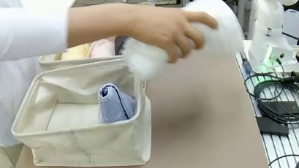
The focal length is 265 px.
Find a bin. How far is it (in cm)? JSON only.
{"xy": [82, 143], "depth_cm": 52.5}
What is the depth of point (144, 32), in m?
0.415
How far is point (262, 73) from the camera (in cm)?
93.8
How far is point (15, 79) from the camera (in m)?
0.680
